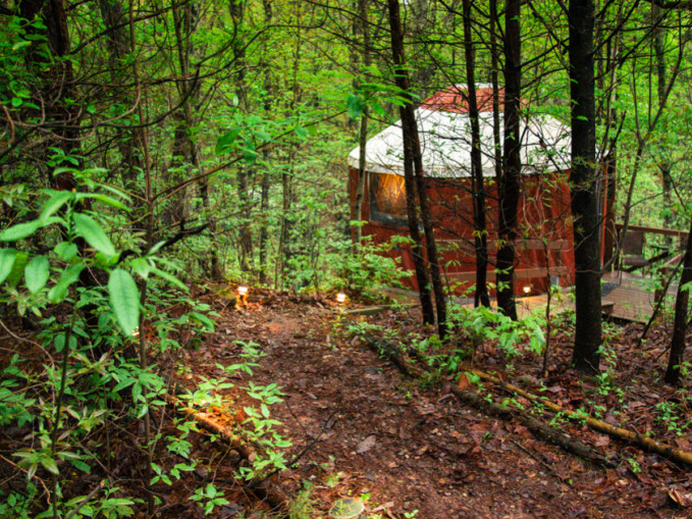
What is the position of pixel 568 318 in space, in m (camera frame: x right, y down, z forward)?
(2.54, 0.67, 5.84)

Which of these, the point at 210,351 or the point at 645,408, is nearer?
the point at 645,408

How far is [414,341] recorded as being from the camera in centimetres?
543

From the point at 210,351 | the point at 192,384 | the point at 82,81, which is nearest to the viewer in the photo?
the point at 82,81

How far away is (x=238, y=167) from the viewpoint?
8.92ft

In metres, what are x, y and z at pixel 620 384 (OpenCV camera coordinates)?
(2.36, 1.08, 4.41)

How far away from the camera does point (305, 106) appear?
2.67m

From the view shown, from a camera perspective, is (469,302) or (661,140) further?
(469,302)

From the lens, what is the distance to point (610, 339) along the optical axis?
5.73 meters

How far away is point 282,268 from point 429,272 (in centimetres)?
524

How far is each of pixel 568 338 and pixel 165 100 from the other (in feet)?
15.4

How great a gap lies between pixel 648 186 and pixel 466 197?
6.37m

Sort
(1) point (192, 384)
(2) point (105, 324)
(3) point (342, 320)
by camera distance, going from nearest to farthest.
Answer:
1. (2) point (105, 324)
2. (1) point (192, 384)
3. (3) point (342, 320)

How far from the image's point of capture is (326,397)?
4479mm

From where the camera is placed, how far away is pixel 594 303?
450cm

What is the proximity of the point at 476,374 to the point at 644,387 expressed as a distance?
4.61 ft

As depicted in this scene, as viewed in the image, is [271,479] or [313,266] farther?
[313,266]

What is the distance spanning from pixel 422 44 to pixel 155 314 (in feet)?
13.0

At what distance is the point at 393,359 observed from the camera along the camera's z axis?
16.8ft

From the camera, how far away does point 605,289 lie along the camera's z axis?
336 inches

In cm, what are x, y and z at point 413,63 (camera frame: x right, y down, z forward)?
(78, -226, 583)

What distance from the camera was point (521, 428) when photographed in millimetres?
3933

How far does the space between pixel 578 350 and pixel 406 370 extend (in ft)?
5.13
